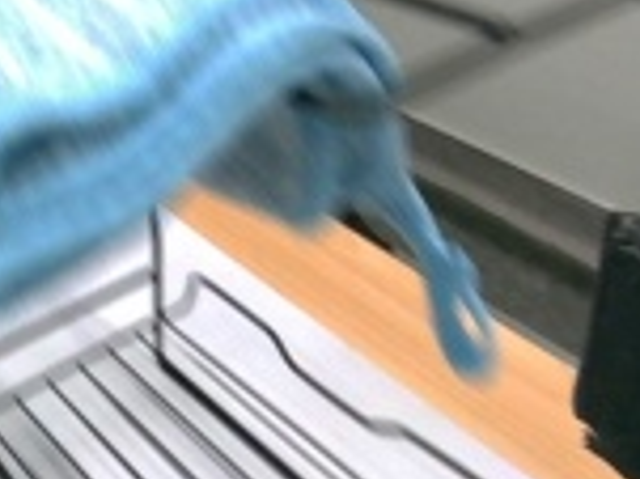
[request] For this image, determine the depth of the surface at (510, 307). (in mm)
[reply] about 1517 mm
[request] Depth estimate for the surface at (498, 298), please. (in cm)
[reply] about 153.1 cm
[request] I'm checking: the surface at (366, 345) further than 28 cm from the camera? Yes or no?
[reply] yes
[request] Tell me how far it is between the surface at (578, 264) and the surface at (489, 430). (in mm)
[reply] about 1154 mm
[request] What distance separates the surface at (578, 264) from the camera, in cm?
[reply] about 161.0 cm
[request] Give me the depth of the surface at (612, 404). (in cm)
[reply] about 10.2 cm
